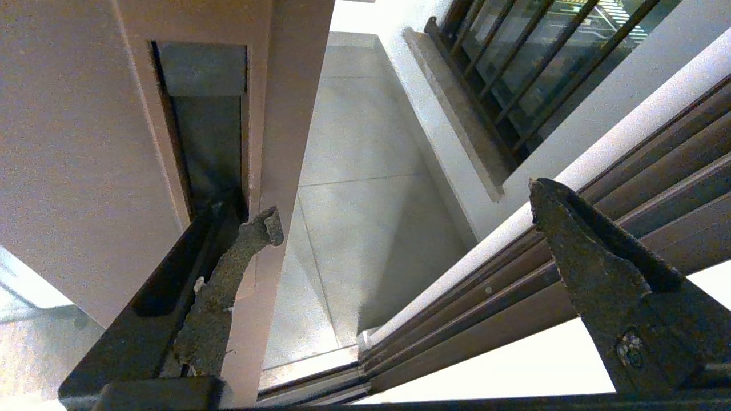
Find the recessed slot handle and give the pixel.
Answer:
[205,137]

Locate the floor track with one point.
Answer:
[321, 383]

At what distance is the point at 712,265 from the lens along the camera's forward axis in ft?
1.00

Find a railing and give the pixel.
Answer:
(513, 63)
